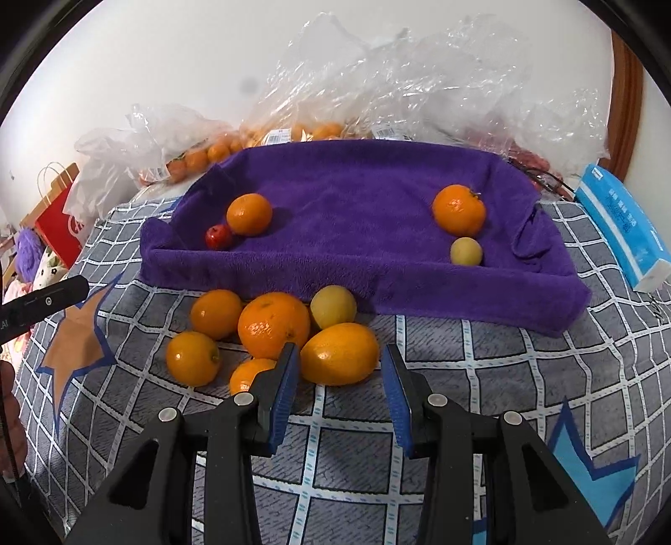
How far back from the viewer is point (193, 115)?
0.939 ft

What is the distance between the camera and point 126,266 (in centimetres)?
22.3

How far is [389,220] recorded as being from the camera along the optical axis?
21.7 cm

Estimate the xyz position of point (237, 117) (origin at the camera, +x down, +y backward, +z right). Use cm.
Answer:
(-32.6, -39.4, -19.8)

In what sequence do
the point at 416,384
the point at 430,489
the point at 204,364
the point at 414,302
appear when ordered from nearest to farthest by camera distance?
the point at 430,489 → the point at 416,384 → the point at 204,364 → the point at 414,302

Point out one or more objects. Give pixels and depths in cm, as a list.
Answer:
- small red fruit (218, 236): 19.9 cm
- big round orange (274, 325): 13.1 cm
- checked cloth (482, 377): 12.5 cm
- oval orange fruit (339, 353): 12.1 cm
- purple towel (357, 196): 24.6 cm
- pale yellow fruit (333, 305): 14.2 cm

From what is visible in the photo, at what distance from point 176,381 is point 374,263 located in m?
0.146

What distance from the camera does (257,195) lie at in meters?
0.210

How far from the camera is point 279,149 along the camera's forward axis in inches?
11.31

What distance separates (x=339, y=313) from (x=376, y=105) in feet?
0.969

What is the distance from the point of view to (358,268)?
0.469 ft

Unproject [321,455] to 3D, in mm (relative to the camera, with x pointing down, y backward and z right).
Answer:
(85, -109, -10)

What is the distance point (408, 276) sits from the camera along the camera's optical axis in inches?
5.52

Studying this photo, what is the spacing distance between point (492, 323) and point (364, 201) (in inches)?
6.29

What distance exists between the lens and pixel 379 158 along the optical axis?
27.3cm

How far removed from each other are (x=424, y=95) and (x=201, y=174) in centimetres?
35.3

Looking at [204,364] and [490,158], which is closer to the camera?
[204,364]

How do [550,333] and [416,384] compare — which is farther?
[550,333]
